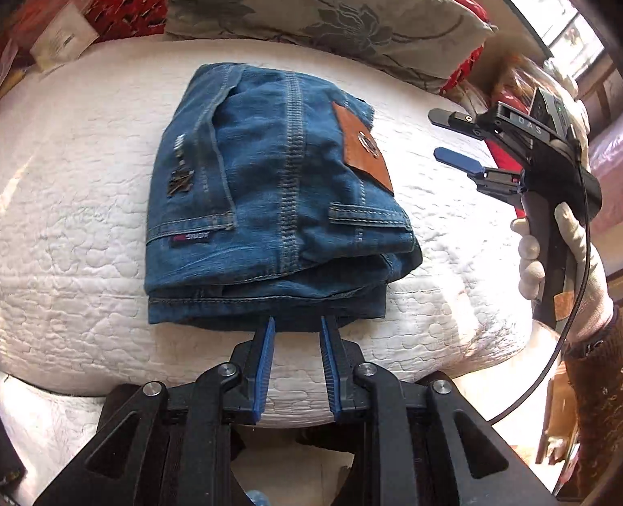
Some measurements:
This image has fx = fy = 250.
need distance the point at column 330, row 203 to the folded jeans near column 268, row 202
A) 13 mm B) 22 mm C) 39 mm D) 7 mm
C) 39 mm
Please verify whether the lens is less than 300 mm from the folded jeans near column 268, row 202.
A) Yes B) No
A) Yes
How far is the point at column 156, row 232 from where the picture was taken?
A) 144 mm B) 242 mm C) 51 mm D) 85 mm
A) 144 mm
